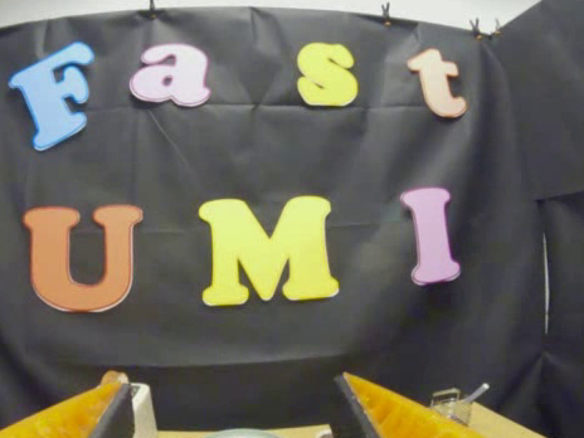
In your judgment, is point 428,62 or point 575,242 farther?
point 428,62

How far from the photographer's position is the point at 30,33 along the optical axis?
1.019 m

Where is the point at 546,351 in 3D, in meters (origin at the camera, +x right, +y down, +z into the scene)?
(0.881, 0.492, 1.132)

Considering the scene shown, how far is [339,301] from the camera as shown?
102.5cm

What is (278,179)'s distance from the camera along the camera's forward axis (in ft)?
3.588

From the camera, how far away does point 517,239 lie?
121.4cm

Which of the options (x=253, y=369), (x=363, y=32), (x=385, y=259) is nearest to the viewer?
(x=253, y=369)

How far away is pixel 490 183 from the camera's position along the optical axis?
1.254 meters

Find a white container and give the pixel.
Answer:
(140, 427)

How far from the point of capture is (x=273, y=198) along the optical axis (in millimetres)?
1073

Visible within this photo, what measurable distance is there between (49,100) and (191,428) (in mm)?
1095

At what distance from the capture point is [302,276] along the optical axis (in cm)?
102.3

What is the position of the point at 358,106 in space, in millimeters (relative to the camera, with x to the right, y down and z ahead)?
(210, -393, 1216)

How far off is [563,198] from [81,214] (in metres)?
1.453

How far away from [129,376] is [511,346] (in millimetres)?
1123

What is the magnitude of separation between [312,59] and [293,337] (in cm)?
94.8

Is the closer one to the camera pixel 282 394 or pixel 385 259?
pixel 282 394

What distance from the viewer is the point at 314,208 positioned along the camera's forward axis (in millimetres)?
1087
